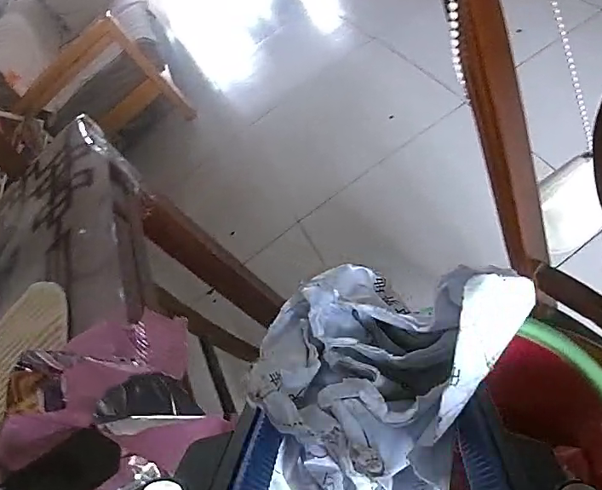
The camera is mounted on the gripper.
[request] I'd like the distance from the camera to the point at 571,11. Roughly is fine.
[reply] Depth: 1.4 meters.
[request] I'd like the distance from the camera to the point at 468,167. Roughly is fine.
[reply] Depth: 1.3 meters.
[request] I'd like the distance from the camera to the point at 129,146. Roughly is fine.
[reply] Depth: 2.3 meters.
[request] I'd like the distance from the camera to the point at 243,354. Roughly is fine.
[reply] Depth: 1.2 meters.
